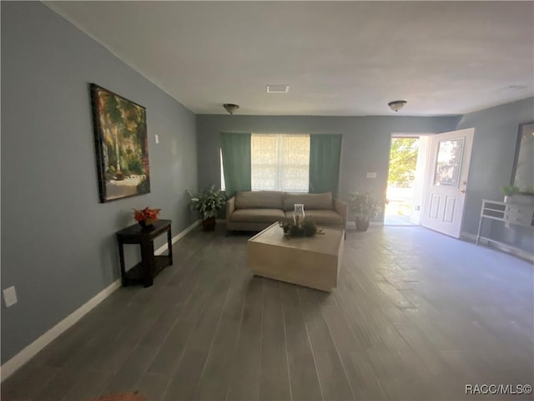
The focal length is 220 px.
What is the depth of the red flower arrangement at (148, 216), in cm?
240.6
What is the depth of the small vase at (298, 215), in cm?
279.1
